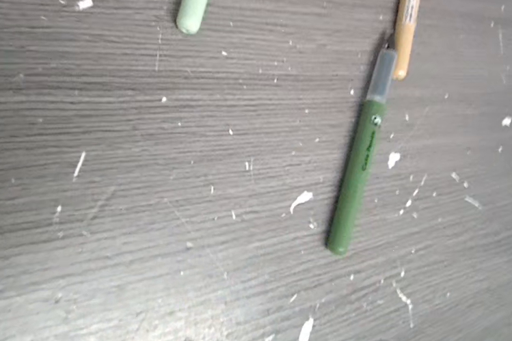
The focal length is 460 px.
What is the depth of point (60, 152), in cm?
17.0
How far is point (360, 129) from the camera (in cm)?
24.8
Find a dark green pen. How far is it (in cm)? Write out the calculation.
Pixel: (376, 98)
Opposite edges: (335, 253), (390, 48)
Apparent span = √((390 - 335)² + (253 - 48)²) = 212 px
Actual span ≈ 11.1 cm
Distance from the camera = focal length · actual span / apparent span = 460 · 11.1 / 212 = 24.1 cm
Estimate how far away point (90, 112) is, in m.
0.18
